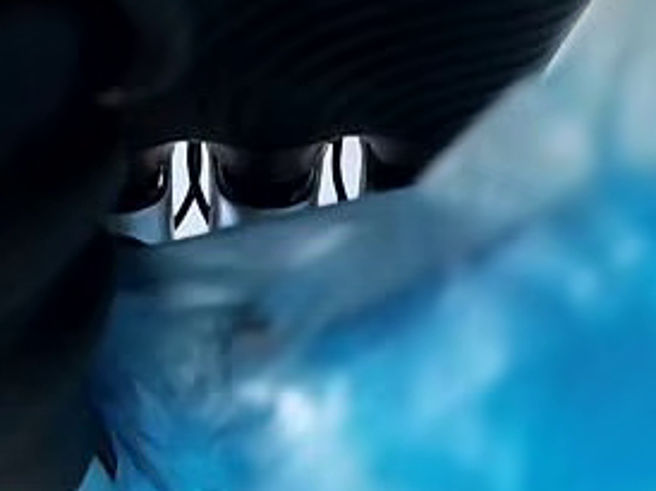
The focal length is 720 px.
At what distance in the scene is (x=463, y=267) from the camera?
0.13 m

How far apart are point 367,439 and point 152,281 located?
4.6 centimetres

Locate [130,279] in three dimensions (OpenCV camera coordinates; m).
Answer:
(-0.031, 0.005, 0.112)

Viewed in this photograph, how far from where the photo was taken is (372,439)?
0.12 m

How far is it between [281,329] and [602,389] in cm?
5.0

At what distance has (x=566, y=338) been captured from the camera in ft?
0.37

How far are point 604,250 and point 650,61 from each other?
61 millimetres

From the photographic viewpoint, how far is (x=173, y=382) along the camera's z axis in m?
0.12

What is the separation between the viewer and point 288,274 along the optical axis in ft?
0.41

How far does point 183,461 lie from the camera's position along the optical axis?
0.12 m

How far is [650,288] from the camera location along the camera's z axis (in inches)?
4.26

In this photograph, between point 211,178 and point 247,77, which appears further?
point 211,178

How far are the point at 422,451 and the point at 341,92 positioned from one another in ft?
0.21

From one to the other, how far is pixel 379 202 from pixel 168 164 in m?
0.04

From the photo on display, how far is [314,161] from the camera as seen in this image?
114mm

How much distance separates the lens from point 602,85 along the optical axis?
15.4 cm

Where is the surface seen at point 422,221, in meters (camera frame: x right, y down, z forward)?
(0.015, -0.003, 0.128)

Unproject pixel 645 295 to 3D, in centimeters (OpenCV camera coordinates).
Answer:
(4.3, 0.8, 10.8)

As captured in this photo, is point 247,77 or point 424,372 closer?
point 247,77

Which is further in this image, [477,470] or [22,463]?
[477,470]
